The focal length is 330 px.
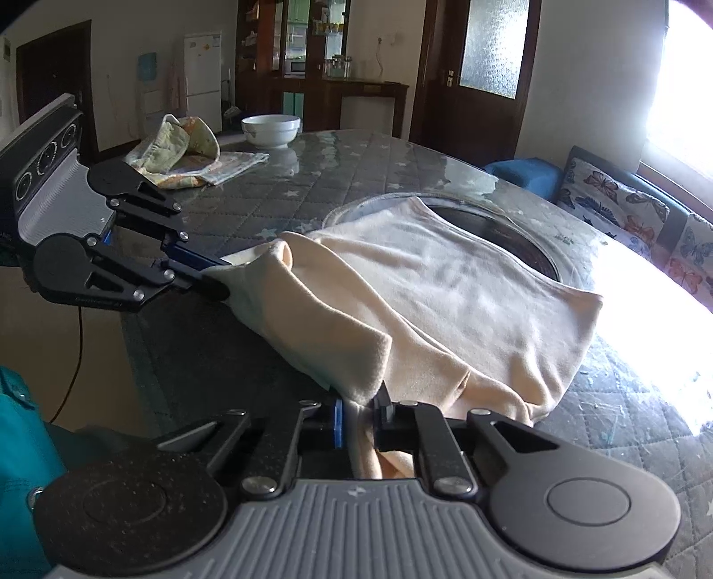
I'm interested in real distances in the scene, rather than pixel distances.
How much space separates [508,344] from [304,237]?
0.642ft

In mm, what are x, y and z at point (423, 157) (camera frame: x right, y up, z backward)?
(144, 329, -658)

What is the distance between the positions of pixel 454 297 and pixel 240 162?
1.508 feet

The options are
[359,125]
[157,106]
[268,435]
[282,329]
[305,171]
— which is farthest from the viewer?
[157,106]

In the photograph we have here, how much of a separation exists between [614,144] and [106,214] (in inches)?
83.73

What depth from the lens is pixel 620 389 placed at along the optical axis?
217mm

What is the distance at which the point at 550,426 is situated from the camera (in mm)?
192

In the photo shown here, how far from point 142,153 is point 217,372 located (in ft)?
1.579

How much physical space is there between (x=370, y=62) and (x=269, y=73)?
1.979 meters

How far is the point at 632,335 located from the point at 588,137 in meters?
1.789

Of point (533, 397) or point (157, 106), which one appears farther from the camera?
point (157, 106)

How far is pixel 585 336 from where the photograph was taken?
262 mm

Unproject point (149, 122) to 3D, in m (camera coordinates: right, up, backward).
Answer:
(-2.626, 2.361, -3.077)

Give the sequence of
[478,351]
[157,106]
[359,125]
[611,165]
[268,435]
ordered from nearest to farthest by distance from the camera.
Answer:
[268,435] → [478,351] → [611,165] → [359,125] → [157,106]

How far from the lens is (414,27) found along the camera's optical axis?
68.42 inches

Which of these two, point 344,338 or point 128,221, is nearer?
point 344,338

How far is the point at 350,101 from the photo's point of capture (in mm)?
2363

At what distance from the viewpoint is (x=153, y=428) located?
170 millimetres

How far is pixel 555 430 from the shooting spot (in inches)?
7.41

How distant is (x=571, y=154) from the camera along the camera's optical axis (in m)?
1.410

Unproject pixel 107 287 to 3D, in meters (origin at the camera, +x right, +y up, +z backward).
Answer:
(-0.166, 0.014, -0.173)

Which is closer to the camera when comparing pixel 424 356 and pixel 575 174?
pixel 424 356

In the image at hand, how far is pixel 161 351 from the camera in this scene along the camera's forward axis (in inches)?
8.45
